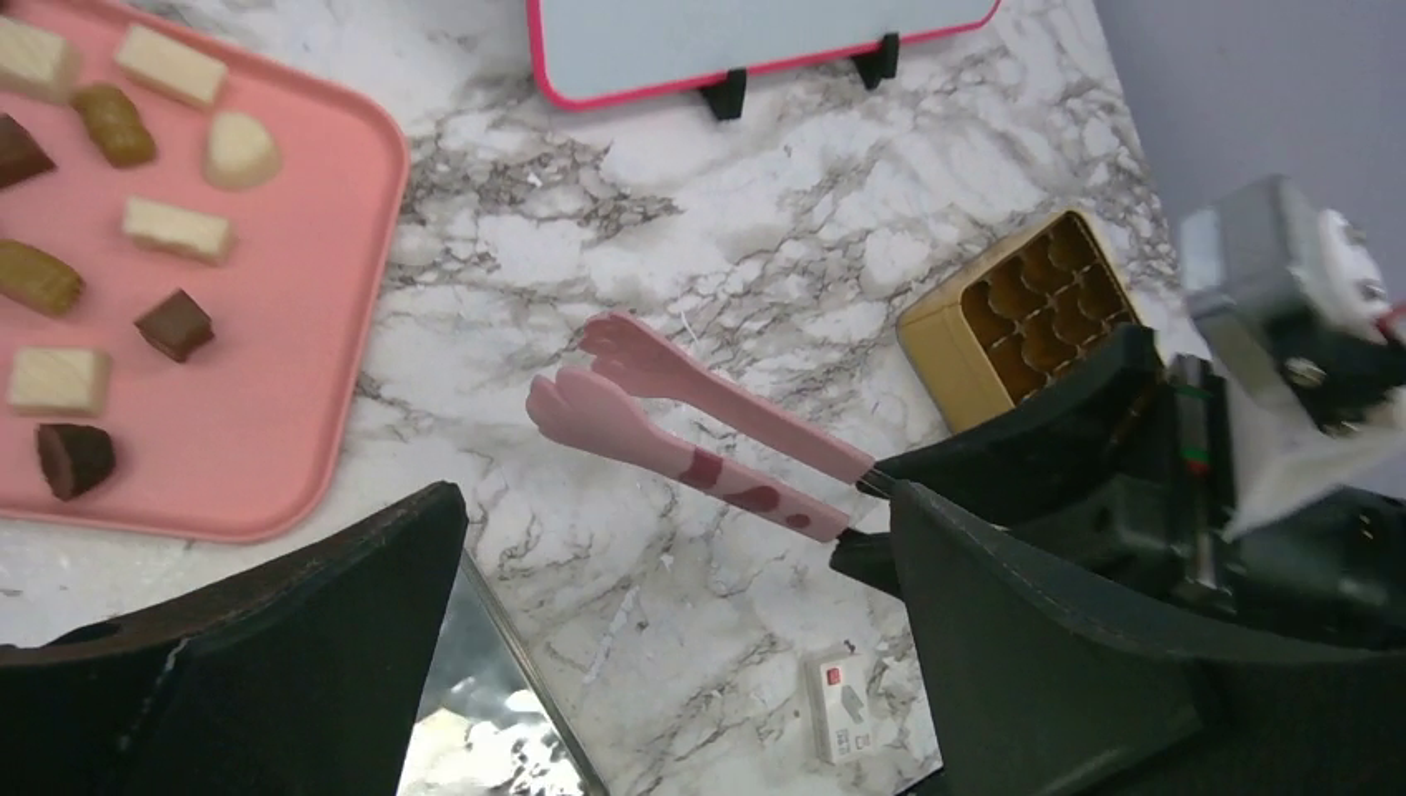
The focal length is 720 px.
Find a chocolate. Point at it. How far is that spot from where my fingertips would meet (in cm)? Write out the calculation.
Where the fingertips would meet: at (674, 497), depth: about 14.9 cm
Chocolate: at (178, 330), depth: about 27.9 cm
Ahead = object depth - fingertip depth = 27.9 - 14.9 = 13.0 cm
Right of the fingertips: about -20.1 cm
Down from the fingertips: about -4.9 cm
Distance = sqrt(ahead^2 + right^2 + down^2) = sqrt(13.0^2 + (-20.1)^2 + (-4.9)^2) = 24.4 cm
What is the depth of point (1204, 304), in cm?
16.1
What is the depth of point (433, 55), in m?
0.387
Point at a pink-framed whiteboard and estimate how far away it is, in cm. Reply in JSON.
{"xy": [622, 50], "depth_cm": 39.4}
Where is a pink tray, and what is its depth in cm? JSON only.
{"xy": [226, 422], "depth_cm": 30.6}
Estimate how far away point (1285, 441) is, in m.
0.167
